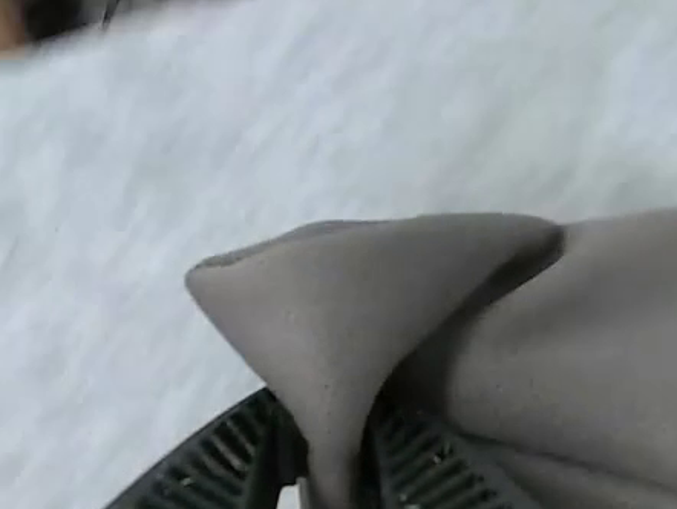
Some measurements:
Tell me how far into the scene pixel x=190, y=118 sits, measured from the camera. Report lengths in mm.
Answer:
294 mm
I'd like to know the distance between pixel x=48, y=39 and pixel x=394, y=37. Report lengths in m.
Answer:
1.08 m
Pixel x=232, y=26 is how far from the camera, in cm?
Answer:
32 cm
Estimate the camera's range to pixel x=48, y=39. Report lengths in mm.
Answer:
1225 mm
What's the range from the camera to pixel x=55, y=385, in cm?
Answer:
24 cm
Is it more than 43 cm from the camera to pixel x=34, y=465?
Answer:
No
